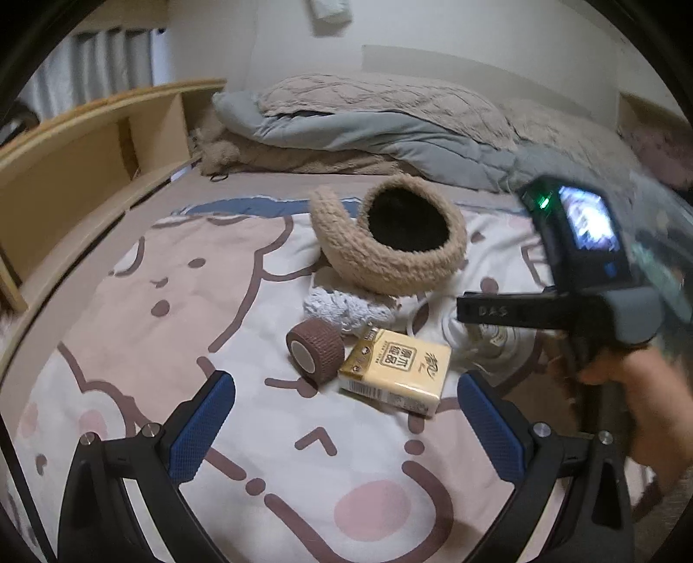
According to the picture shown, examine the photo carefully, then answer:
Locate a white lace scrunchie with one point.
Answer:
[342,310]

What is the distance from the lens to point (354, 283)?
23.0 centimetres

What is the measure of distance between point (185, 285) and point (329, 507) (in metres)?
0.270

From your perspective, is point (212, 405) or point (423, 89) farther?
point (423, 89)

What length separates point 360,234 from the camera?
20.4 cm

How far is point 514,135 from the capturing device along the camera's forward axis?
1.699 ft

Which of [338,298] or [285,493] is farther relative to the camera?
[338,298]

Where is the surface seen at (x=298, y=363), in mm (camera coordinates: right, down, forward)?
(-38, 55, 216)

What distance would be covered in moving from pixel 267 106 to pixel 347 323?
24.24 inches

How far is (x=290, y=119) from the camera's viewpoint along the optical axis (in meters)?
0.520

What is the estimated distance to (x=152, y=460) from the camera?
0.161 ft

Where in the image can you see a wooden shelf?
(87, 160)

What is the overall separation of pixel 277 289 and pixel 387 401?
168mm

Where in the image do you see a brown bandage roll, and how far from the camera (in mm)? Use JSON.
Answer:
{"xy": [315, 356], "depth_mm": 184}

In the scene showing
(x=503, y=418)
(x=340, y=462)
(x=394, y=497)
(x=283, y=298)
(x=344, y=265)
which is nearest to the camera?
(x=503, y=418)

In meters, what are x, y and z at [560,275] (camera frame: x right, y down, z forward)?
(0.125, -0.013, 0.116)

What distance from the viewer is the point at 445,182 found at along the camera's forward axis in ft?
1.799

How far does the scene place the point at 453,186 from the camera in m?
0.548

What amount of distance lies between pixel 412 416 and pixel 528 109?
3.088 feet

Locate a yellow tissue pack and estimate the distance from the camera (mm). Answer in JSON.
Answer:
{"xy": [396, 373], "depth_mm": 175}

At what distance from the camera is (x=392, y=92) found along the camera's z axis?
522 mm
